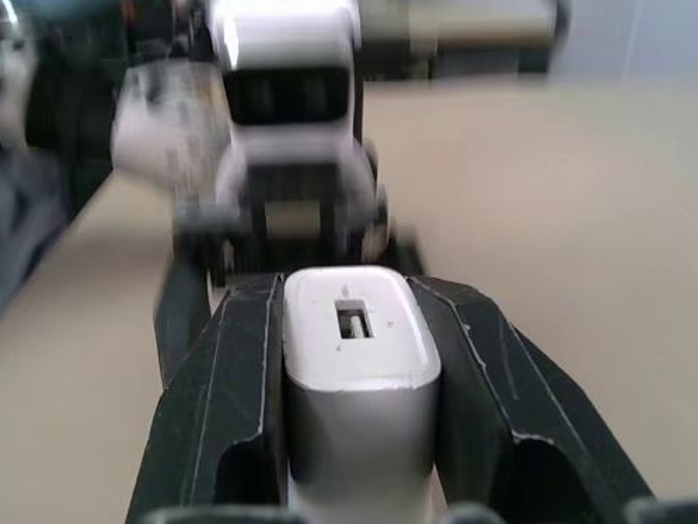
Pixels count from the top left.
pixel column 492, row 332 depth (from camera) (inches) = 3
pixel column 72, row 95 vs pixel column 334, row 299 nearer camera = pixel column 334, row 299
proximity winner pixel column 425, row 283 vs pixel column 300, row 46 = pixel column 425, row 283
